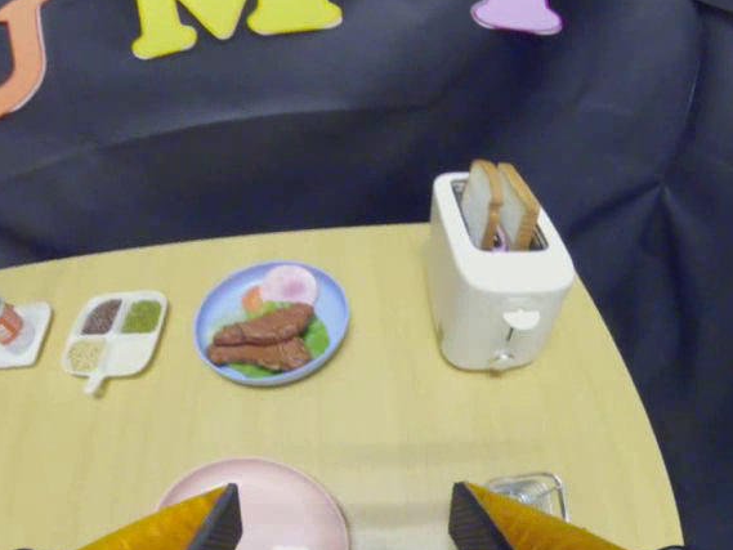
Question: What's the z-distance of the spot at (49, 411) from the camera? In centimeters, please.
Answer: 41.9

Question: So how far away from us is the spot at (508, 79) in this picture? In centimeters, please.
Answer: 60.8

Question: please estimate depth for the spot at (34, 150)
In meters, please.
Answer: 0.552

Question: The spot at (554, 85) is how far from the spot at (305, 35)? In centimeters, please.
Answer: 43.2

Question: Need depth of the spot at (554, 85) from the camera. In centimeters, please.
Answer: 61.6

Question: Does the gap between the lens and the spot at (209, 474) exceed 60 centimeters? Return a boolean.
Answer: false

